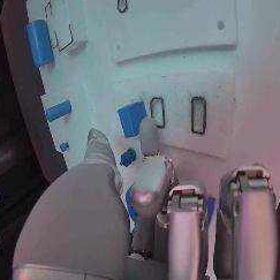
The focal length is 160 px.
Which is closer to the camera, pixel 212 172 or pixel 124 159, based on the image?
pixel 212 172

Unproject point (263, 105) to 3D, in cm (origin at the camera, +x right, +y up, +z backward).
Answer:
(8.9, 2.3, -9.4)

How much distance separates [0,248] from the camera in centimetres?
56.6

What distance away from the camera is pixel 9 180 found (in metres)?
0.937

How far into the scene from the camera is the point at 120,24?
135 millimetres

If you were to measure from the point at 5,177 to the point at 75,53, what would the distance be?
4.000 ft

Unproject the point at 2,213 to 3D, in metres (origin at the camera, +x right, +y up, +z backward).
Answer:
(-0.990, -0.395, -0.798)

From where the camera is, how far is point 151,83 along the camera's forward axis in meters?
0.139

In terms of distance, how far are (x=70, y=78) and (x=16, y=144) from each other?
111.7cm

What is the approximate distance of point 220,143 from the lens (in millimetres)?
117

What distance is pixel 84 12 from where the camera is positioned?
163mm

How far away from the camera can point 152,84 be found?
0.138 m

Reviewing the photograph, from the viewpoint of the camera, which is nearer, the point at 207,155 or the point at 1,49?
the point at 207,155

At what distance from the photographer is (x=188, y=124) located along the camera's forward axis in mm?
130

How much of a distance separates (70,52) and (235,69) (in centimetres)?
20.5

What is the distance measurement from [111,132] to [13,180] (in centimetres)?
123.8

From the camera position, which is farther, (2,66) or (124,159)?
(2,66)

